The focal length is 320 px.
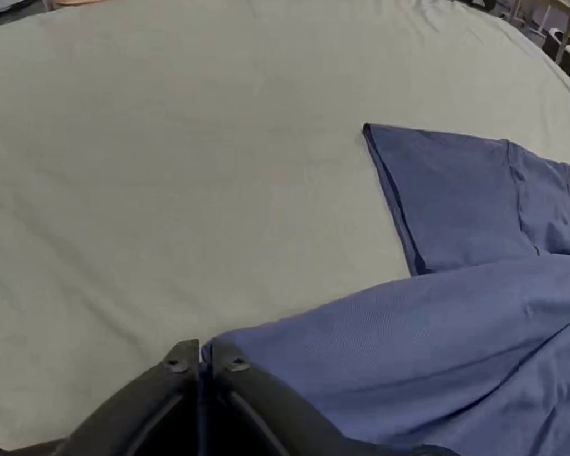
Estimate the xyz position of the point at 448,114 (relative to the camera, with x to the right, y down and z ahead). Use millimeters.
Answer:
(235, -146, 394)

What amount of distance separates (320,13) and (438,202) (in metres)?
0.47

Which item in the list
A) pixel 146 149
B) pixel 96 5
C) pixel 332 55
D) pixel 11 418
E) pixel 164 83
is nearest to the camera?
pixel 11 418

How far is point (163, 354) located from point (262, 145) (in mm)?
213

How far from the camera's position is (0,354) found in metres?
0.16

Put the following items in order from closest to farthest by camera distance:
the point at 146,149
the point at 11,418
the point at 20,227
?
the point at 11,418 → the point at 20,227 → the point at 146,149

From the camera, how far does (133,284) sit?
21.5cm

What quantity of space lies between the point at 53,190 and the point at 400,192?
0.33 m

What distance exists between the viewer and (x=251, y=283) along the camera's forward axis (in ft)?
0.76

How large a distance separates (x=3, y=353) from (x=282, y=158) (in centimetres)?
30.1

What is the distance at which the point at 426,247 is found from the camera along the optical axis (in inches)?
10.35

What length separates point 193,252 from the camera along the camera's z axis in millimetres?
238

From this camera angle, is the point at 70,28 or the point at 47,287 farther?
the point at 70,28

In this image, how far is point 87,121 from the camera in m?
0.30

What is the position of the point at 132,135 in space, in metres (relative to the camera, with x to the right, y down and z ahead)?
(-0.157, -0.098, 0.294)

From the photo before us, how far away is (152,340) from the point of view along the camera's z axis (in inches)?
7.77

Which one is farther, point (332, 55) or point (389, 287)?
point (332, 55)

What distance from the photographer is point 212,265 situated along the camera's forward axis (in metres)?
0.23

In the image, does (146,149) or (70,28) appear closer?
(146,149)

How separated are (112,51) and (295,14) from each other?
34.8 centimetres

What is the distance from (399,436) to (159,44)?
540 mm

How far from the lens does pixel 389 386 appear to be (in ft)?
0.54

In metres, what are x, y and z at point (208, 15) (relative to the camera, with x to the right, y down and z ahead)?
(-0.122, -0.396, 0.491)
